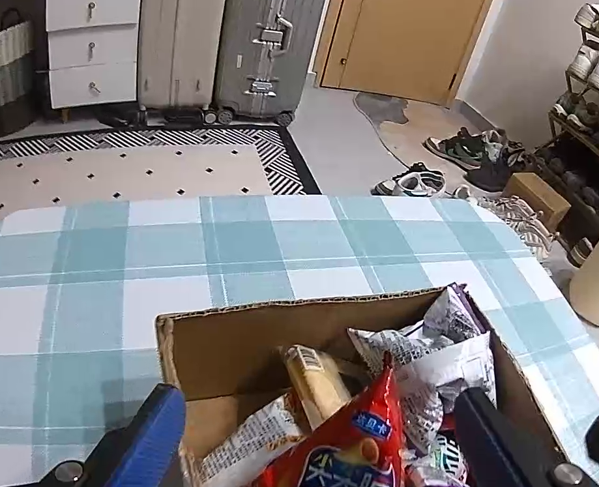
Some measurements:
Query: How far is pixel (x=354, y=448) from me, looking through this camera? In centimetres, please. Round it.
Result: The camera sees pixel (x=354, y=448) at a depth of 13 centimetres.
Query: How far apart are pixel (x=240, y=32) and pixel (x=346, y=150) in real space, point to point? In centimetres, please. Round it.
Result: Between pixel (x=240, y=32) and pixel (x=346, y=150), the distance is 61 centimetres.
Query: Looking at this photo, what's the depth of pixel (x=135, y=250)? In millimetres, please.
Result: Pixel (x=135, y=250) sits 358 millimetres from the camera.
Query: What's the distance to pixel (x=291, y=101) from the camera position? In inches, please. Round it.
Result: The camera sees pixel (x=291, y=101) at a depth of 60 inches.
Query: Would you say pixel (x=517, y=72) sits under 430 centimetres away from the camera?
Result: Yes
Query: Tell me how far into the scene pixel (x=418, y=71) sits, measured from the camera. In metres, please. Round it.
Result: The distance from the camera to pixel (x=418, y=71) is 2.09 metres.
